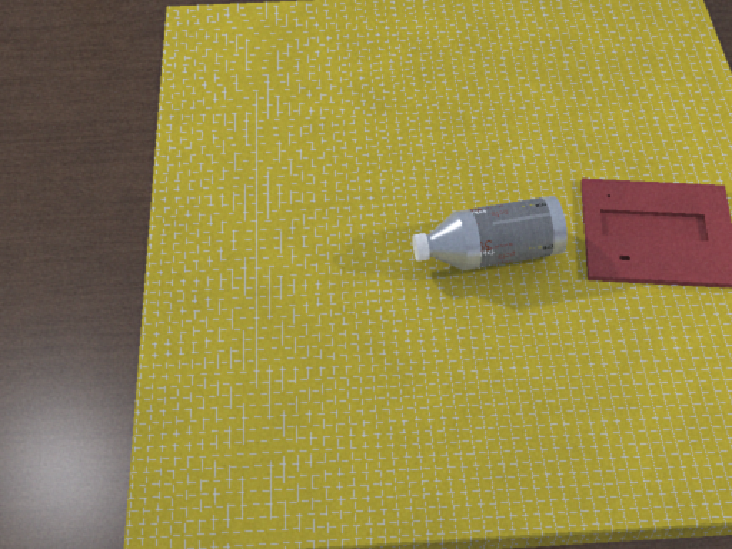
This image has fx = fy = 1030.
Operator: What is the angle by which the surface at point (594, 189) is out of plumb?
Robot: 90°
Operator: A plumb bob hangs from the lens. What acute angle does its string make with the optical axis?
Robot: 36°
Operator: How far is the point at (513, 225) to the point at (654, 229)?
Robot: 7.6 in
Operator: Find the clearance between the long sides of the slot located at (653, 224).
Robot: 1.6 in
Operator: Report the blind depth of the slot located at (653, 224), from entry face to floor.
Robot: 0.3 in
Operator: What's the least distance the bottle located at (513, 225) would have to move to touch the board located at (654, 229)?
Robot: 1.2 in
